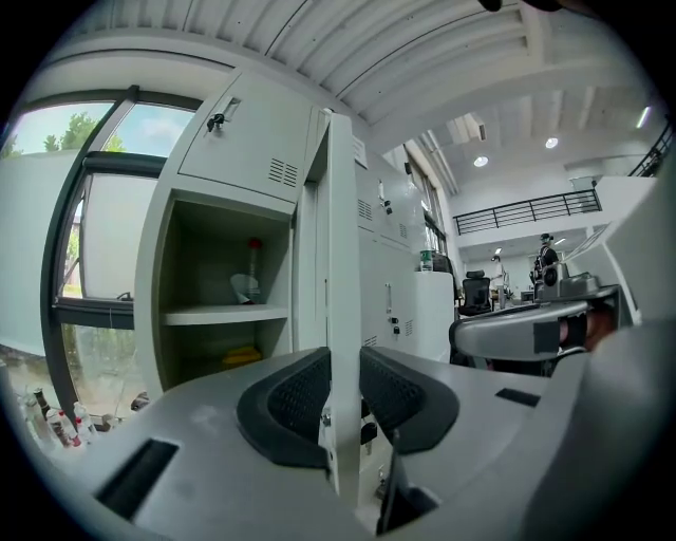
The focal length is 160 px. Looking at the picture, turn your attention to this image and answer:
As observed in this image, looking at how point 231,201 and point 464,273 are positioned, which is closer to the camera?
point 231,201

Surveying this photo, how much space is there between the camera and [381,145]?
1.463 m

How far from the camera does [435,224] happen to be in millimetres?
4016

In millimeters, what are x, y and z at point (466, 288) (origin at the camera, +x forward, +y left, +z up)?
(2485, -2323, -353)

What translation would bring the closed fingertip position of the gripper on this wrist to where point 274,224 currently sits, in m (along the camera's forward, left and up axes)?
(0.267, 0.174, 0.168)

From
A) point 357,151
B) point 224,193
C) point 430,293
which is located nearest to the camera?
point 224,193

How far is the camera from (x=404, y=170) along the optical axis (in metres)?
2.236

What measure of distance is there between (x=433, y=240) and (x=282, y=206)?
4495 mm

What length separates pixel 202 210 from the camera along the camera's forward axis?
0.851ft

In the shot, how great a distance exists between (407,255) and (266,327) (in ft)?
2.150

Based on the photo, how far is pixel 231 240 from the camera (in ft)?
1.647

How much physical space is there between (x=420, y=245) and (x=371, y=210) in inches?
18.51

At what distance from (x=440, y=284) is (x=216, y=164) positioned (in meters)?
1.089

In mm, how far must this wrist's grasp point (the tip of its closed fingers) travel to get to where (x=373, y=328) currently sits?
404

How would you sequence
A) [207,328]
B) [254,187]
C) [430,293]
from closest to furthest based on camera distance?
[254,187]
[207,328]
[430,293]

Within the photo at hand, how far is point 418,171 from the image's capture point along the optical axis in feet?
14.092

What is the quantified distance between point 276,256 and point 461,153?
6.585 meters

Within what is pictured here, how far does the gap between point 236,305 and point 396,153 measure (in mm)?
2903

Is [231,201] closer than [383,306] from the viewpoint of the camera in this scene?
Yes

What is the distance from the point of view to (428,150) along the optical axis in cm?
378.6

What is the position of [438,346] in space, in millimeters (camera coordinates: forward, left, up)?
(798, -579, -448)

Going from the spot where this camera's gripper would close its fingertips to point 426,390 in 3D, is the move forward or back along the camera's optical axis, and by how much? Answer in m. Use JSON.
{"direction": "back", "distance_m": 0.065}

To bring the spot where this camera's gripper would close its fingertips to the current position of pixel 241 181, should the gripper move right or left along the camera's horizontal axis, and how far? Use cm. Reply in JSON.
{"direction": "left", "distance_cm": 20.3}

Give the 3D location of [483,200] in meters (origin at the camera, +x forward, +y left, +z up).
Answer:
(4.430, -5.269, 2.574)

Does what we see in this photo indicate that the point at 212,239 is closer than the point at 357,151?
Yes

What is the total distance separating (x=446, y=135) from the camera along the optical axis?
3.250m

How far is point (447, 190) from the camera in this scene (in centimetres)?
526.1
